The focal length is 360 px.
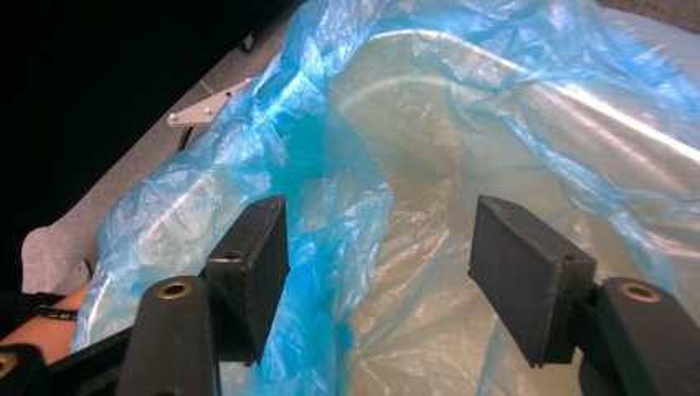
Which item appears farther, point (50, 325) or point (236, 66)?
point (236, 66)

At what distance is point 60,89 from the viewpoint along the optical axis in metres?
1.151

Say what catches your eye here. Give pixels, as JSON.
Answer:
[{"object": "bag", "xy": [347, 248]}]

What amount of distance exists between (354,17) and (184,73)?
1.557 m

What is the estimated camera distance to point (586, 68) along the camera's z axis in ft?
0.346

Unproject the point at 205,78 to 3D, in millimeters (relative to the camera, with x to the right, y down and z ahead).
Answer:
(-635, -527, 1578)

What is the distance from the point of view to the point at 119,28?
3.776 ft

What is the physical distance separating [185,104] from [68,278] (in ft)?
2.753

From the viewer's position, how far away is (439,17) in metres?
0.125

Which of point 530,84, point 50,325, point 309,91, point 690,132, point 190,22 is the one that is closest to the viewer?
point 690,132

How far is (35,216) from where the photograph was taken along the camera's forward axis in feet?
4.651

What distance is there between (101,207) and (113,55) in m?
0.659

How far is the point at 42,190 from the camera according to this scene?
4.460 feet

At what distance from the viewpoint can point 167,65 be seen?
1380mm

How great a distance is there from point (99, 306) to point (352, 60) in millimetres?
123

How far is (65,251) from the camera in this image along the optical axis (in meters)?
1.473

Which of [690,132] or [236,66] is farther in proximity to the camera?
[236,66]

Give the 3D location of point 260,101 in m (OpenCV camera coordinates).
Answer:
(-0.035, -0.038, 0.140)
